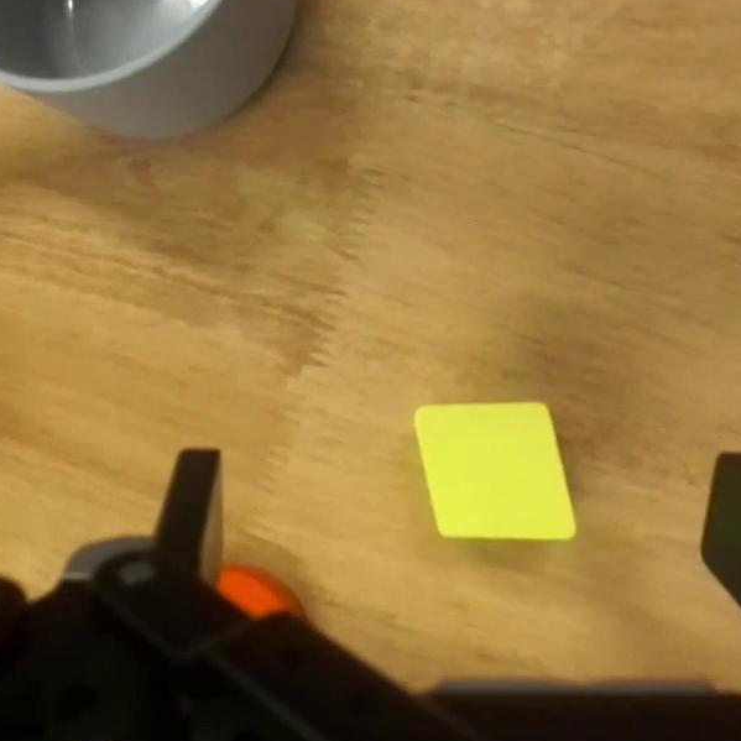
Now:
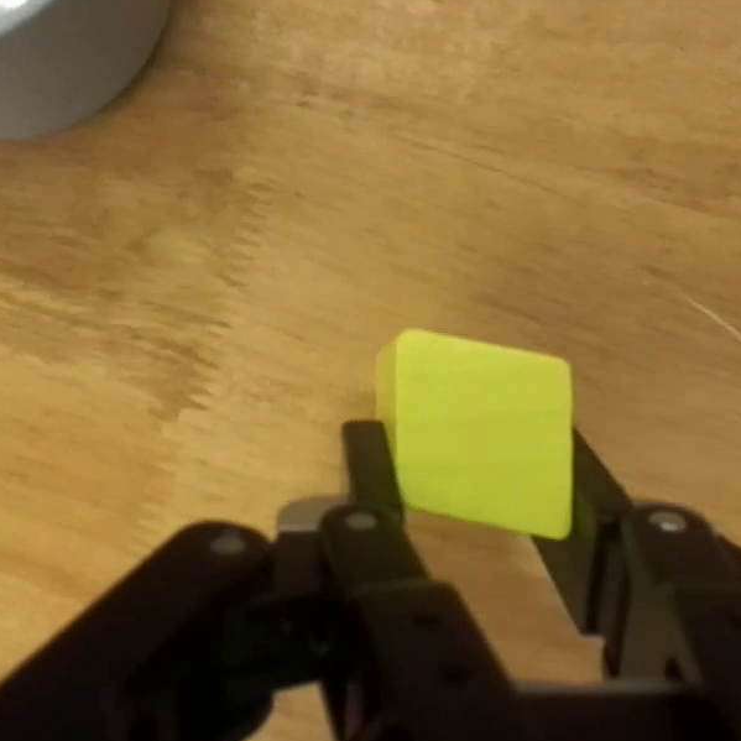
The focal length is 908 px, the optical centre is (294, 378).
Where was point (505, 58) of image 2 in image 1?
[594, 48]
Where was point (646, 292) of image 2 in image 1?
[725, 259]
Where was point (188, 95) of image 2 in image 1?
[310, 94]
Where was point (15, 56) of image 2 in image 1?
[165, 74]
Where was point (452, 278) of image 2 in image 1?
[542, 249]
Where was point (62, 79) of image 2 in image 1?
[203, 89]
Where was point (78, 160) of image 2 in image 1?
[217, 154]
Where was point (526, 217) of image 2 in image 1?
[612, 192]
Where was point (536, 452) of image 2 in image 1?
moved
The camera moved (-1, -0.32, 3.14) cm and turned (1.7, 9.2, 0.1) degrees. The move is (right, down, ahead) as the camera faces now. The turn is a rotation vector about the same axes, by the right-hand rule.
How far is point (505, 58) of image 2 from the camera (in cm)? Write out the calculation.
Match in image 1: (594, 48)
Lens distortion: small
Without the rotation = (594, 48) rotated by (-1.7, -9.2, -0.1) degrees = (437, 90)
Parallax in x = 437 - 505 = -68 px
Pixels from centre = 437 - 294 = 143 px
Depth = (focal length · move right - pixels from centre · move ahead) / parallax = (908 · (-1) - 143 · 3.14) / (-68) = (-908 - 449.02) / (-68) = -1357.02 / (-68) = 20.0 cm
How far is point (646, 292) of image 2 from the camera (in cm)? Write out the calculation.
Match in image 1: (725, 259)
Lens distortion: small
Without the rotation = (725, 259) rotated by (-1.7, -9.2, -0.1) degrees = (556, 292)
Parallax in x = 556 - 646 = -90 px
Pixels from centre = 556 - 294 = 262 px
Depth = (focal length · move right - pixels from centre · move ahead) / parallax = (908 · (-1) - 262 · 3.14) / (-90) = (-908 - 822.68) / (-90) = -1730.68 / (-90) = 19.2 cm
